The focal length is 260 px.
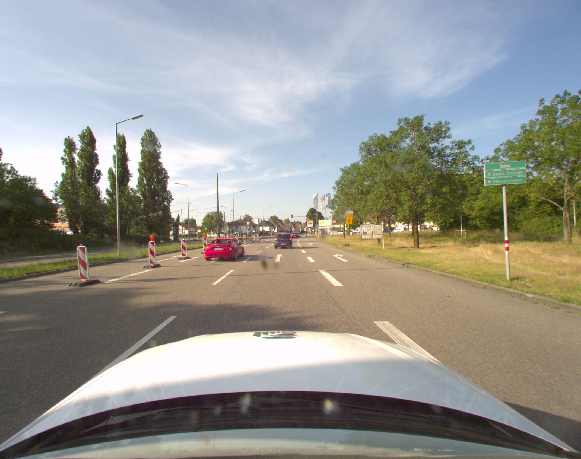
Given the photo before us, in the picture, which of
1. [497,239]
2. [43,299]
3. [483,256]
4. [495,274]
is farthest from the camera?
[497,239]

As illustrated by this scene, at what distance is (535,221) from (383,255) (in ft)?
96.1

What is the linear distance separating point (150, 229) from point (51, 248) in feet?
132

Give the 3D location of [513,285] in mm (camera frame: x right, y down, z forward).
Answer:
(5604, 1395, 7097)

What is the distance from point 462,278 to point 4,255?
38008mm

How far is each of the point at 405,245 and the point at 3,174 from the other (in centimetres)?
4415

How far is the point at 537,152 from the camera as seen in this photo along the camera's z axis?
48.4 ft

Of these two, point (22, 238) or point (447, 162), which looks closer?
point (447, 162)

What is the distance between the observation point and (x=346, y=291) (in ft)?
22.2

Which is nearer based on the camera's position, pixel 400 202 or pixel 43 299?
pixel 43 299

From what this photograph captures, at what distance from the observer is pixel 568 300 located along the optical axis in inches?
221

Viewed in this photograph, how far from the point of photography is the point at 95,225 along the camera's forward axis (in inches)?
1556

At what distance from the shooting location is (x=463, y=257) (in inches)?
534

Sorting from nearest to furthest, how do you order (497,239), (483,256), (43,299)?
(43,299)
(483,256)
(497,239)

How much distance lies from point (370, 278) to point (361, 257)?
23.8 ft

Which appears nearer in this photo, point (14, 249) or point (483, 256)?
point (483, 256)

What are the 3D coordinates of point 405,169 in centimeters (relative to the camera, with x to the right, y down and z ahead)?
(738, -380, 1774)

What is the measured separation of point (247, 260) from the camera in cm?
1433

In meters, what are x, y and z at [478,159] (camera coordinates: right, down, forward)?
(11.76, -4.34, 17.60)

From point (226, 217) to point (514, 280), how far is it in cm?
6340

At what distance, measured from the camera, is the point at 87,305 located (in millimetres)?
5392

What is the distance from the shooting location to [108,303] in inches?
220

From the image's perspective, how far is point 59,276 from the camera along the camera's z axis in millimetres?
9313
